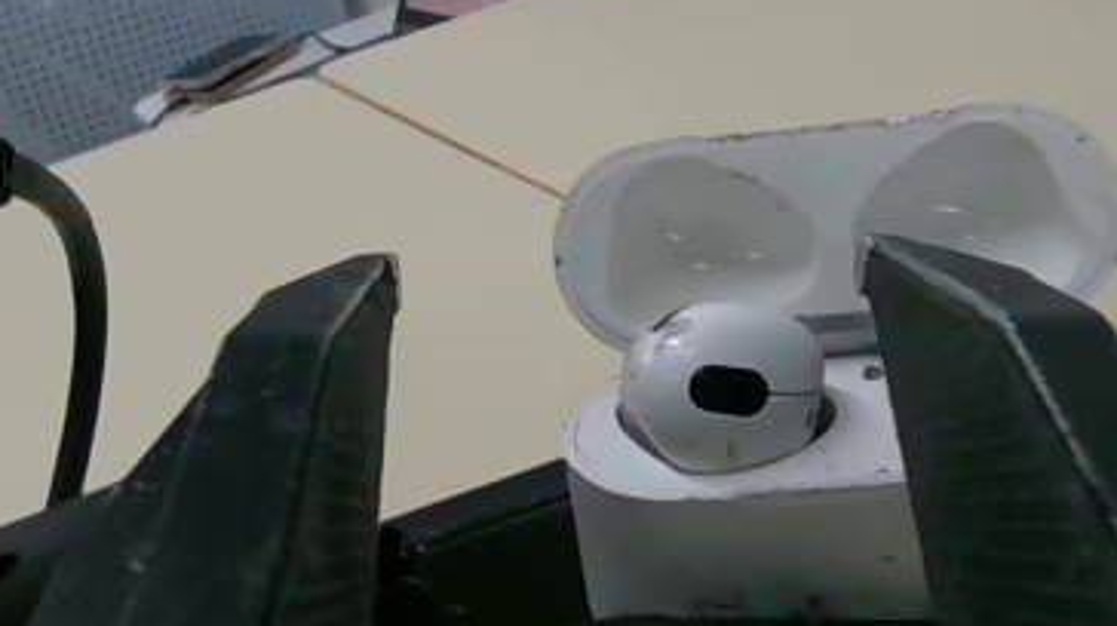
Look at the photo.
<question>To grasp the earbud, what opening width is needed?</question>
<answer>I'd put it at 17 mm.</answer>
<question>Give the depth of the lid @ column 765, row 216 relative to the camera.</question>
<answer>It's about 111 mm away.</answer>
